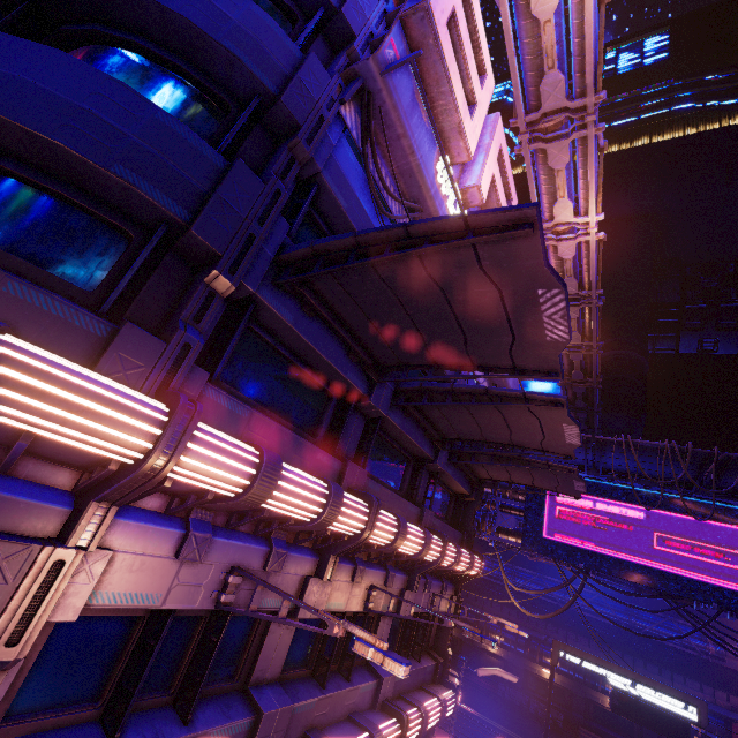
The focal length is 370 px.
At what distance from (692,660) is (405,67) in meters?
45.6

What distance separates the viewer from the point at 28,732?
4.39 meters

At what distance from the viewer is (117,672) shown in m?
5.24

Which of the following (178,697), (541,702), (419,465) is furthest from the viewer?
(541,702)

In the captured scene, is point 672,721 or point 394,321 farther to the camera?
point 672,721

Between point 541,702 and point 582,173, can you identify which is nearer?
point 582,173

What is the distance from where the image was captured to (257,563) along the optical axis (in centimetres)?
648

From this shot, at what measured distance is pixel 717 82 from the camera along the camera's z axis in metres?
76.5

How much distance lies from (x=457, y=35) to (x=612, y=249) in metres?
73.2

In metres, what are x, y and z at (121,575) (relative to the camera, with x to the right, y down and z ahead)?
(-3.13, 2.62, 4.66)

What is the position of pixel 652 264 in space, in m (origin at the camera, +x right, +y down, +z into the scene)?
(49.10, -18.10, 64.00)

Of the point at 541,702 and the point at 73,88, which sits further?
the point at 541,702

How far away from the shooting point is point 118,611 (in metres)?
5.15

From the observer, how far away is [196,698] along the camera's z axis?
579 cm

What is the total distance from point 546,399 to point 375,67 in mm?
7562

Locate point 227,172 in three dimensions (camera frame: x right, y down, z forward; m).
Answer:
(-2.08, -2.90, 5.45)

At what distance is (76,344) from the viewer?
416 cm

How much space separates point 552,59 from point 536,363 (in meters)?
11.3

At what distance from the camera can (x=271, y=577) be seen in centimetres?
679

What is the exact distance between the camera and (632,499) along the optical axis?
18062 mm

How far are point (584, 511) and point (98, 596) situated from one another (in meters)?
20.9

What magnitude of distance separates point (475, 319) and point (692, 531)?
722 inches

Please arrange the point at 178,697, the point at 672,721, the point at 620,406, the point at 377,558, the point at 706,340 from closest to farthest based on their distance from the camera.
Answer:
the point at 178,697 < the point at 377,558 < the point at 672,721 < the point at 620,406 < the point at 706,340
